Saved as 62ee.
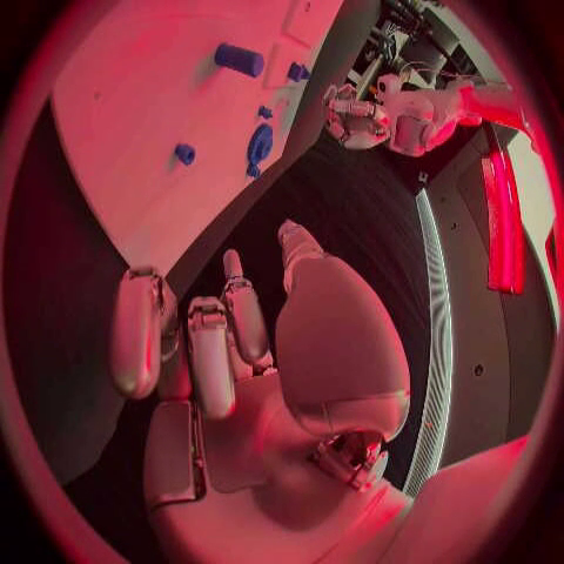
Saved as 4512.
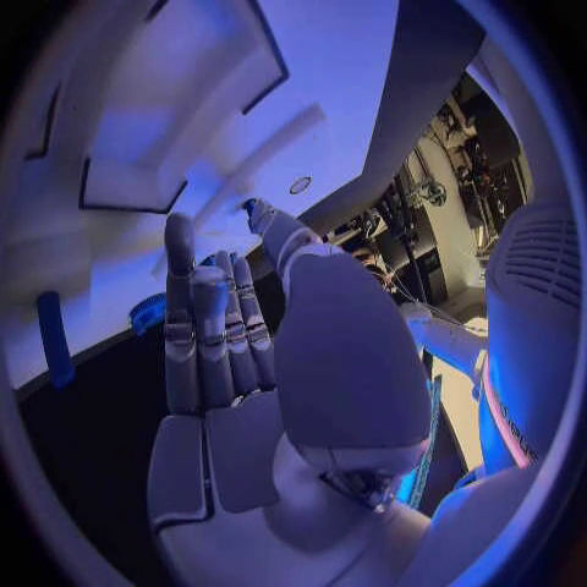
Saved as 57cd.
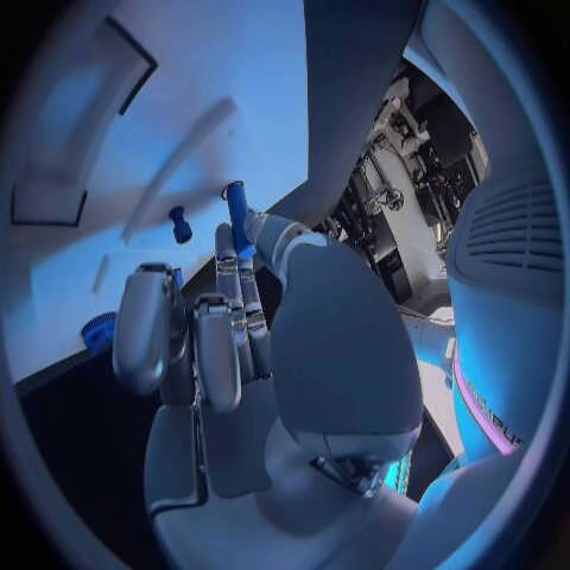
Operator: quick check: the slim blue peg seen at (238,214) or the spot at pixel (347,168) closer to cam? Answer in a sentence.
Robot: The nearer one is the slim blue peg seen at (238,214).
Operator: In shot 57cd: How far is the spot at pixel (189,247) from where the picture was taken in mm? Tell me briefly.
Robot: 164 millimetres or so.
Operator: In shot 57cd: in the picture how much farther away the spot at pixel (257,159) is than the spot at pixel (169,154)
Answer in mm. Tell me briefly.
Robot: About 54 millimetres.
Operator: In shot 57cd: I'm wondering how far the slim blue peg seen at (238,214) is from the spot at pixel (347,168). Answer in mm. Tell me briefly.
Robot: ~255 millimetres
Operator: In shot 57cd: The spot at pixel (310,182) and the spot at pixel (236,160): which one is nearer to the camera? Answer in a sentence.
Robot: That would be the spot at pixel (236,160).
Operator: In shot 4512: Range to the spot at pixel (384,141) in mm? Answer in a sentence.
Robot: That's 140 millimetres.
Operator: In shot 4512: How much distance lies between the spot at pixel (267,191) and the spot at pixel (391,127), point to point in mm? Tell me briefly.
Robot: Roughly 144 millimetres.
